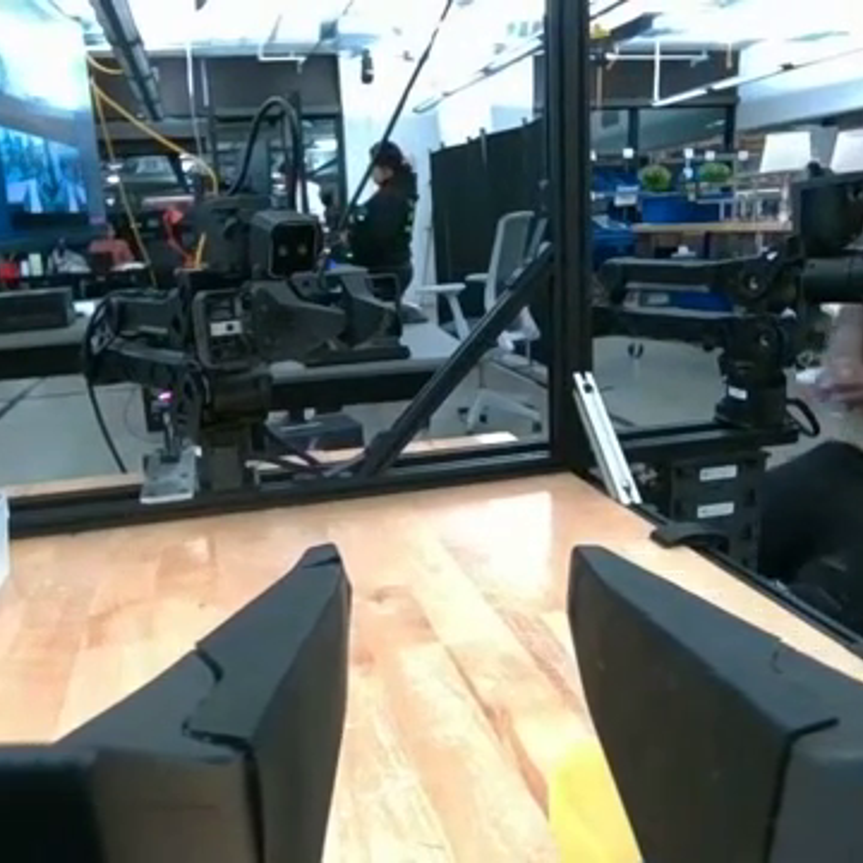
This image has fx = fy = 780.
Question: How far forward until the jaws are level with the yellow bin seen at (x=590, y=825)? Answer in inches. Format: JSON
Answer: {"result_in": 4.6}

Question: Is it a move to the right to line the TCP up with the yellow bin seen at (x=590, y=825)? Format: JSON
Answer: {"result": true}

